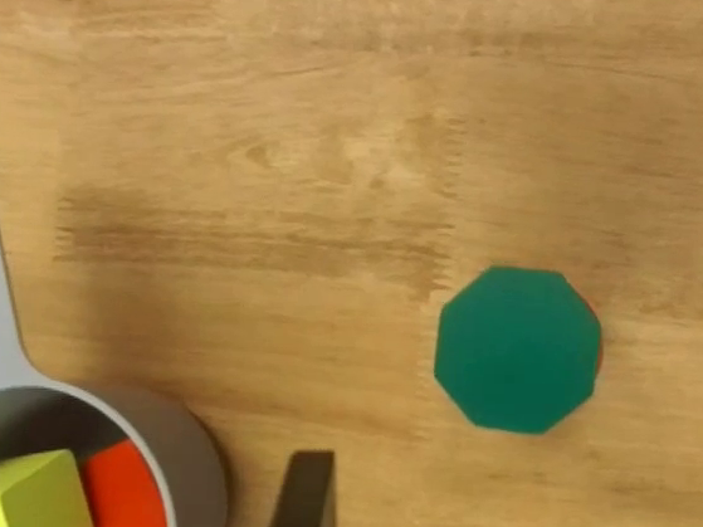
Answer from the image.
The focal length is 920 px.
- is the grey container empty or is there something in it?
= it has things in it, a yellowish-green piece and a red one.
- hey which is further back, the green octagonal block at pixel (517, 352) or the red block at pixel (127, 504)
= red block
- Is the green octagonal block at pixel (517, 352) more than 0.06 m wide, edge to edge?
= nope
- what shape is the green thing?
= it's an octagon.
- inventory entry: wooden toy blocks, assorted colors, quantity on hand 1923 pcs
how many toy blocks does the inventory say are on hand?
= the inventory lists 1923 pcs on hand.
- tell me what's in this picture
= a wooden surface with a green piece lying over something red on the right, and a grey pot-like container holding colorful blocks at the lower left.
